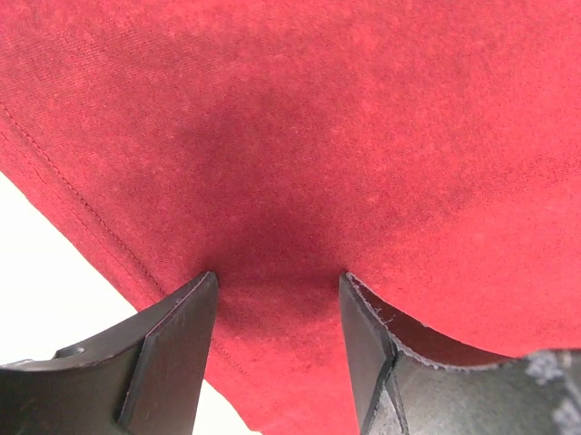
How far to go forward till I'm level with the maroon cloth at (281, 145)?
0.9 inches
